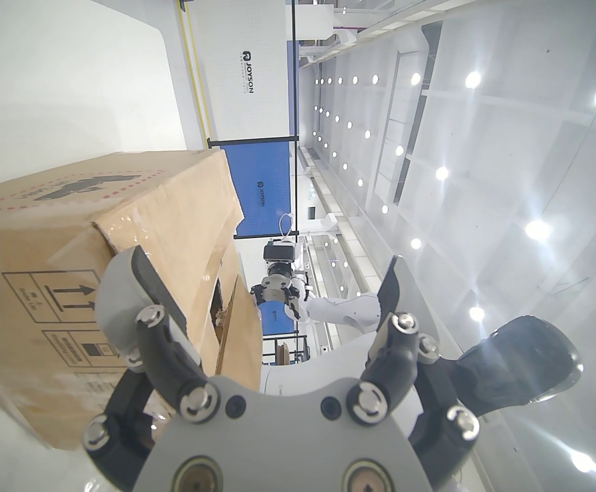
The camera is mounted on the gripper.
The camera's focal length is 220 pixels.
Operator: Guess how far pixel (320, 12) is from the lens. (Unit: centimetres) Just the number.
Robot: 422.1
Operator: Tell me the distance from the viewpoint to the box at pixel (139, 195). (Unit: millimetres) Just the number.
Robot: 122
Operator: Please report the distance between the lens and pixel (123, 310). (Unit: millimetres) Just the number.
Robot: 80
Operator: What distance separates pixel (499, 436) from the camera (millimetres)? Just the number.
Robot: 3301
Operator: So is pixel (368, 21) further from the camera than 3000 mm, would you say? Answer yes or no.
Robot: Yes
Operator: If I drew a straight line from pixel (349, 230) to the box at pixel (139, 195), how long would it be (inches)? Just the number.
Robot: 289.4
